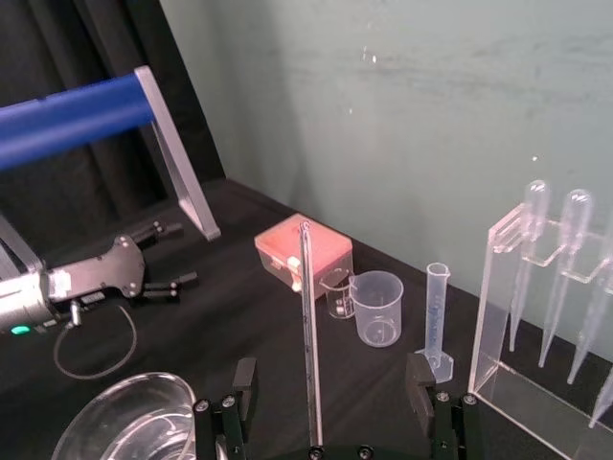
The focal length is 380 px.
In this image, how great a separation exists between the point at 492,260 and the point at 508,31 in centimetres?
43.1

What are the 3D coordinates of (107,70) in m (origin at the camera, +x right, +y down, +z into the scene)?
(-0.511, -0.418, 0.943)

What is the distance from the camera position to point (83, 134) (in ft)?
1.760

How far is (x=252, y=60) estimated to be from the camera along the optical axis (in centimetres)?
105.6

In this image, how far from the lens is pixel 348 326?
45.1 centimetres

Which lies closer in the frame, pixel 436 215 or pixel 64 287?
pixel 64 287

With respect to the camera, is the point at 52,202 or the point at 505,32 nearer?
the point at 505,32

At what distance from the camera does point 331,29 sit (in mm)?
774

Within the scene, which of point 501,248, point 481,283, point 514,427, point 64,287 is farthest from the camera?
point 481,283

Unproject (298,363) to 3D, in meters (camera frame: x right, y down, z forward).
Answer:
(-0.013, 0.141, 0.417)

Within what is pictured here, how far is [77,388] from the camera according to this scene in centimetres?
44.0

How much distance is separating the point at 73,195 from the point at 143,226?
51.7cm

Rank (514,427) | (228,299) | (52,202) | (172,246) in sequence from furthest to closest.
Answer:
(52,202), (172,246), (228,299), (514,427)

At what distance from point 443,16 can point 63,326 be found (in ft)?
2.416

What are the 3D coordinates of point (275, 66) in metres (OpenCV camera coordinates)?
(-0.091, -0.445, 0.985)

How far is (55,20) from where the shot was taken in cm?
86.5

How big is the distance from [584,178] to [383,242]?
0.510 meters

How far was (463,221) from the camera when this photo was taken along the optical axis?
0.754 meters

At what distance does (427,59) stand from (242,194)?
0.428 metres

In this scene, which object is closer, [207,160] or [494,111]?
[494,111]

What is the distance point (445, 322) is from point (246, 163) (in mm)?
1115

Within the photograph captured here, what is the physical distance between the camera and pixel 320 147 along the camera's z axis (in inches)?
39.54

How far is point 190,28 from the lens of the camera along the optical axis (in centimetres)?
123.7
